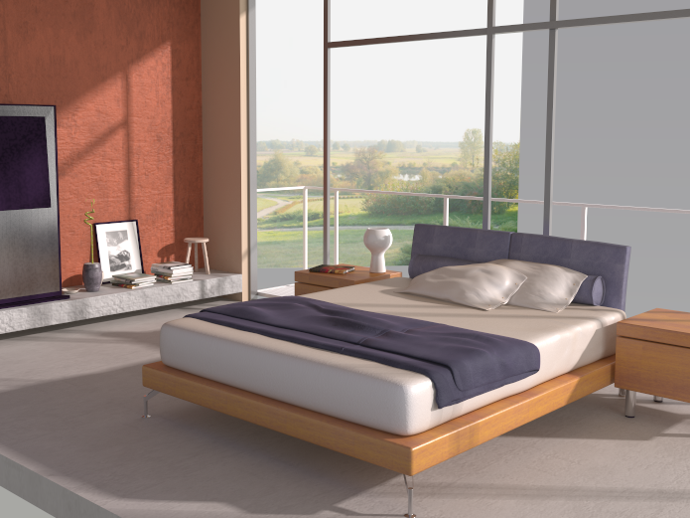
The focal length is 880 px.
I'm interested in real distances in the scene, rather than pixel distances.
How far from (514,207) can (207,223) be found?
1888 cm

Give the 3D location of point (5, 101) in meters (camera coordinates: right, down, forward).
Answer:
(-2.80, -1.29, 7.17)

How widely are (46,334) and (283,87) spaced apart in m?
18.7

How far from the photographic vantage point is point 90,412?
17.1 feet

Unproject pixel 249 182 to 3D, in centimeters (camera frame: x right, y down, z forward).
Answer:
(-92, -74, 845)

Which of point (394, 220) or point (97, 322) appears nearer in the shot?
point (97, 322)

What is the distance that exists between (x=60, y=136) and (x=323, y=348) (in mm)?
4217

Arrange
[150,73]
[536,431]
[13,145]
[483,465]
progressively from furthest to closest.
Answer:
1. [150,73]
2. [13,145]
3. [536,431]
4. [483,465]

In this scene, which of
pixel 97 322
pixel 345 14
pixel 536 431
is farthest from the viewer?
pixel 345 14

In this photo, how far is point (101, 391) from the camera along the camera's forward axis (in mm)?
5620

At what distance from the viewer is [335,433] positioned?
13.4 feet

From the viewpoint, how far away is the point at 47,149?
704 cm

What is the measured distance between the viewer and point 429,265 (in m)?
6.32

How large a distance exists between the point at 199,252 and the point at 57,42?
2471 millimetres

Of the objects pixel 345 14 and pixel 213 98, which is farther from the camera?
pixel 345 14

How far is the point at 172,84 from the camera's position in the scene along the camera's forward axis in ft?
27.5

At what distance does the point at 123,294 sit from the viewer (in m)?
7.54

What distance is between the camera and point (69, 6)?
7499mm

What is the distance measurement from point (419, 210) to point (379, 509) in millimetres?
22414

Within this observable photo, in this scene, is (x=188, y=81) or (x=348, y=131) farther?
(x=348, y=131)

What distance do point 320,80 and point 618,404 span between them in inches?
815

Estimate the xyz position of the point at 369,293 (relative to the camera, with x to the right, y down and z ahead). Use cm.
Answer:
(17, 23, 592)

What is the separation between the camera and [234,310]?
16.9ft
